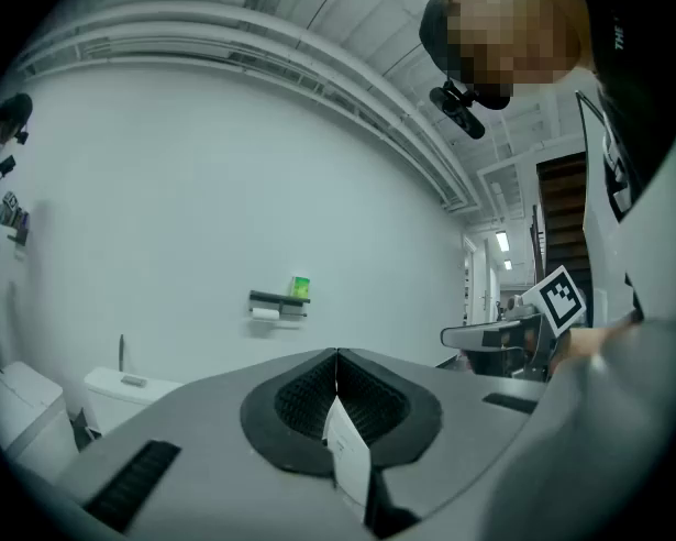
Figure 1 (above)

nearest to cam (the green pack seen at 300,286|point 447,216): green pack seen at 300,286
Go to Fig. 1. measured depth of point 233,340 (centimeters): 71.8
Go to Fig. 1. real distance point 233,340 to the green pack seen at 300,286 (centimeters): 44.7
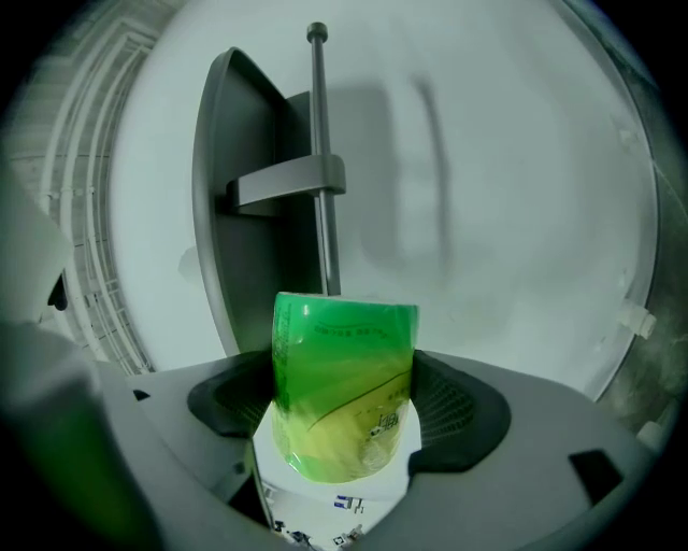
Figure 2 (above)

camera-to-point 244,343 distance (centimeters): 9.4
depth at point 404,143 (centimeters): 10.0
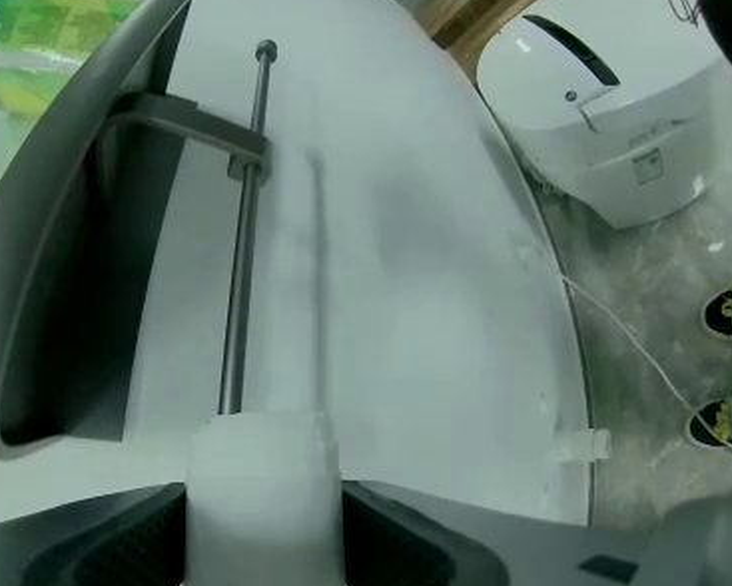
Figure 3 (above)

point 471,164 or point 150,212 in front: point 150,212
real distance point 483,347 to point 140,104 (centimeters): 41.3
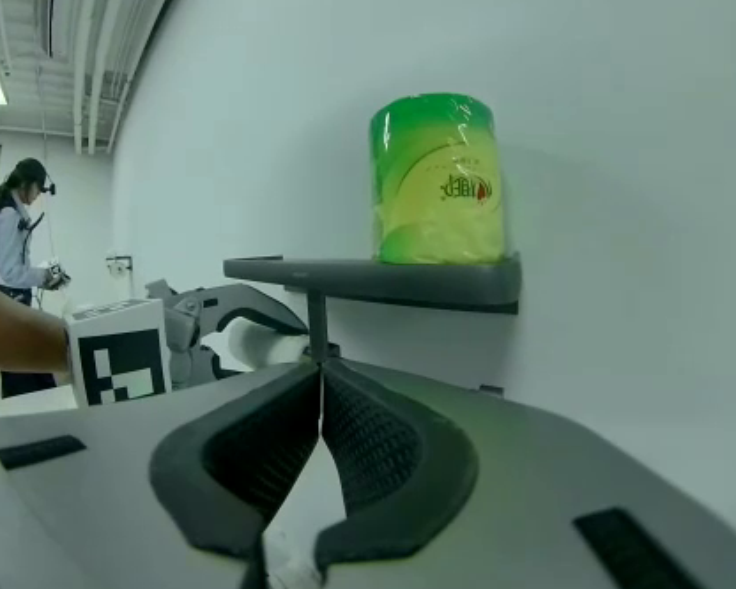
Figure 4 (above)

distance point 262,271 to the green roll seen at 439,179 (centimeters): 17.5
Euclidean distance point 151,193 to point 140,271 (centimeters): 54.8
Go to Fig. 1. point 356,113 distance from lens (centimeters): 113.5
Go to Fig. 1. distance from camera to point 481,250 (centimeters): 287.3
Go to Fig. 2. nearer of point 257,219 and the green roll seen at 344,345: green roll seen at 344,345
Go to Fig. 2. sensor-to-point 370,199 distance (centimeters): 11.5
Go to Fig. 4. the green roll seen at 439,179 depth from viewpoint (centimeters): 14.3
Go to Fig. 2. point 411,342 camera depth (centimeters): 6.9
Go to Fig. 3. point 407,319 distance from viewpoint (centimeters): 30.3
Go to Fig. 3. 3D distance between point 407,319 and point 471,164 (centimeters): 51.2
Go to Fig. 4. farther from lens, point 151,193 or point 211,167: point 151,193
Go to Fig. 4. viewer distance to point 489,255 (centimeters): 15.2
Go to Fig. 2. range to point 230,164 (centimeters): 8.1
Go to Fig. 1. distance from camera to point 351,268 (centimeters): 114.5
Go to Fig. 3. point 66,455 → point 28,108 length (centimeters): 22.1
